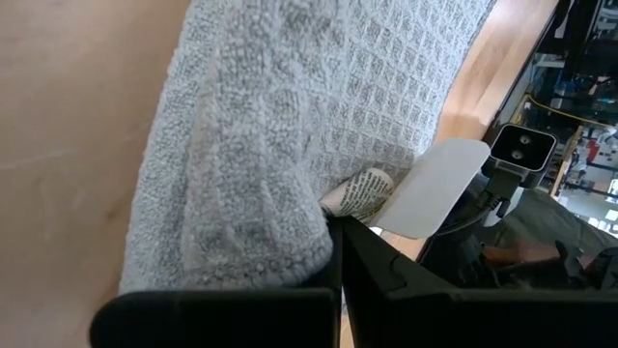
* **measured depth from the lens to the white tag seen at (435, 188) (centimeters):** 11
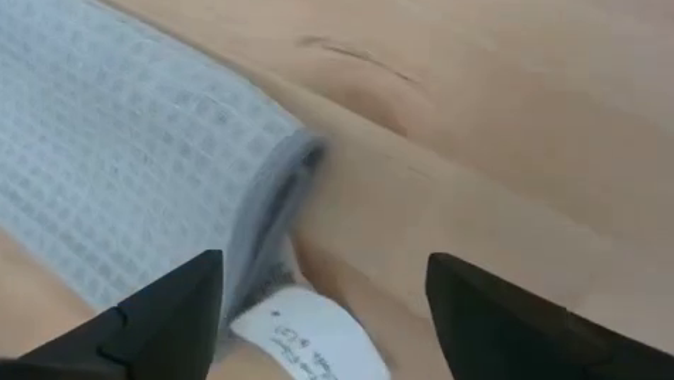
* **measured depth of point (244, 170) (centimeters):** 14
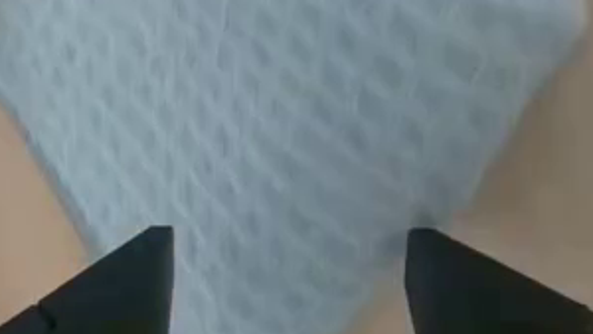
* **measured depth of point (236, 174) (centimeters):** 15
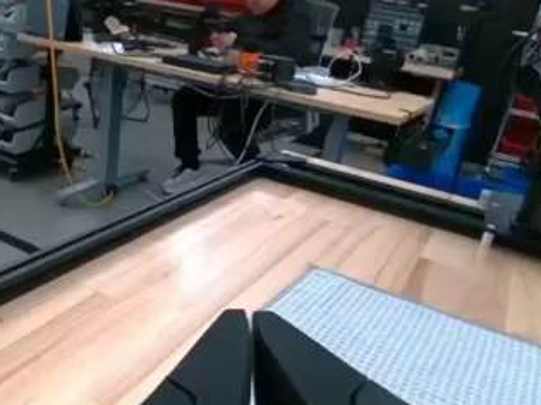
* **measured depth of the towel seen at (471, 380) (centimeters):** 42
